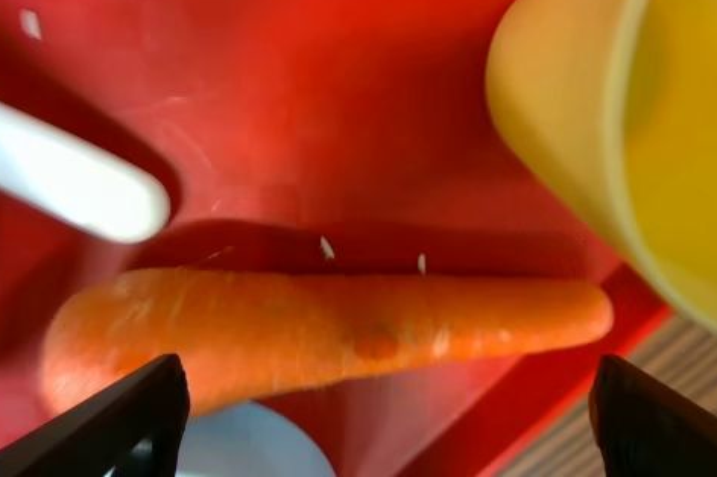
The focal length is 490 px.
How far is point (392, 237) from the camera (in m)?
0.147
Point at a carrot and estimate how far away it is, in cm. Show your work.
Pixel: (269, 333)
Edges: (46, 338), (546, 349)
Size in the image = sqrt((546 - 46)^2 + (349 - 338)^2) = 500 px
Real size ≈ 13.0 cm
Depth = focal length * real size / size in the image = 490 * 13.0 / 500 = 12.7 cm
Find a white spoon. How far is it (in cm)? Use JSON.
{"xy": [34, 160], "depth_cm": 11.6}
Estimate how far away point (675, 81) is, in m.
0.122
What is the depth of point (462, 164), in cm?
14.2
